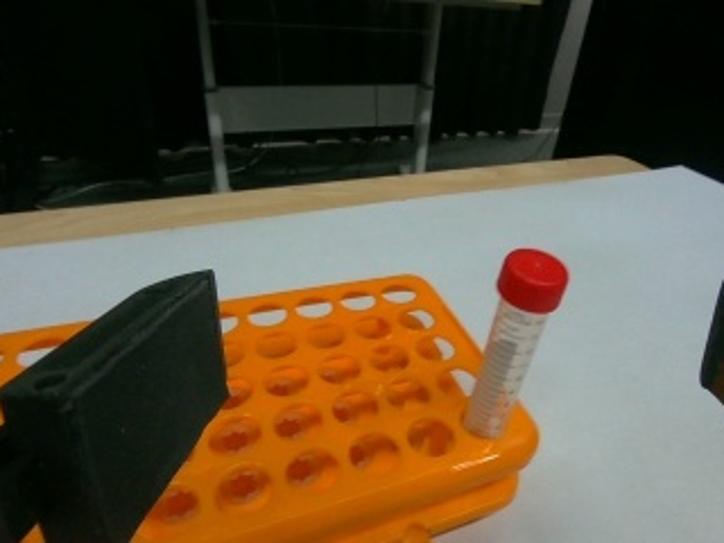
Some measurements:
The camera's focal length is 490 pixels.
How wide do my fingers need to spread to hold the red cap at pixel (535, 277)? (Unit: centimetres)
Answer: 1.9 cm.
